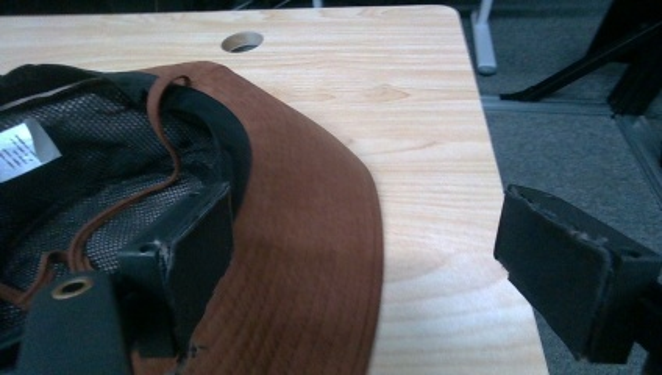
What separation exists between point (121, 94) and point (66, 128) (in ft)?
0.146

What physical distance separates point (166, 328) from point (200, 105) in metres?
0.158

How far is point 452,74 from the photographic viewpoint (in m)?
0.324

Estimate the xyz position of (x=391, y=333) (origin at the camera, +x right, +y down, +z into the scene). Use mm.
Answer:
(32, 77, 179)

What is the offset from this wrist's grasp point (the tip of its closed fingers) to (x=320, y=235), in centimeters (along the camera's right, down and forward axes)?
(-1.4, 2.1, 8.0)

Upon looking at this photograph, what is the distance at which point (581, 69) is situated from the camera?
41.93 inches

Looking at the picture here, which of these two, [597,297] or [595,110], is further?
[595,110]

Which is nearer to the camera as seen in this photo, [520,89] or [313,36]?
[313,36]

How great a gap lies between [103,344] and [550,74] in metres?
1.592

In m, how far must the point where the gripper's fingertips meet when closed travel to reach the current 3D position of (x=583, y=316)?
0.064

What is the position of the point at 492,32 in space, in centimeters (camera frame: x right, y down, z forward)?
(73.5, -70.3, 152.8)

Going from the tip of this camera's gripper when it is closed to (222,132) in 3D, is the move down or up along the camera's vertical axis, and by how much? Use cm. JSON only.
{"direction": "up", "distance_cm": 3.7}

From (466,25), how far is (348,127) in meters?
1.592

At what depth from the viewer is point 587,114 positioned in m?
1.133

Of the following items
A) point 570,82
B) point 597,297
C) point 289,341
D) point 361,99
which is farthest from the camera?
point 570,82

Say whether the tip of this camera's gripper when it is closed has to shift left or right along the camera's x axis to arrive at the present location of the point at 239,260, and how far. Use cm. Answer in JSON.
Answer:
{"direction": "left", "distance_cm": 5.1}

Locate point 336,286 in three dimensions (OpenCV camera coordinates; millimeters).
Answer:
(3, 54, 184)

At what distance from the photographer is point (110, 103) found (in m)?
0.214

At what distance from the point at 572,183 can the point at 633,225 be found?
0.170 m

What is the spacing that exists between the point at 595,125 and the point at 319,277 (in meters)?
1.292

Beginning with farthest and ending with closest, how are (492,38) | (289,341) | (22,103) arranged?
1. (492,38)
2. (22,103)
3. (289,341)

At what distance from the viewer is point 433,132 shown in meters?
0.275

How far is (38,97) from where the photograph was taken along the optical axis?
0.208 meters

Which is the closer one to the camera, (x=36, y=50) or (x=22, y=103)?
(x=22, y=103)

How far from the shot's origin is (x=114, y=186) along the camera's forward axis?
24.7 centimetres

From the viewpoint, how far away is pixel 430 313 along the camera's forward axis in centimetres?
18.4

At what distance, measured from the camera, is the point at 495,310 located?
0.183 m
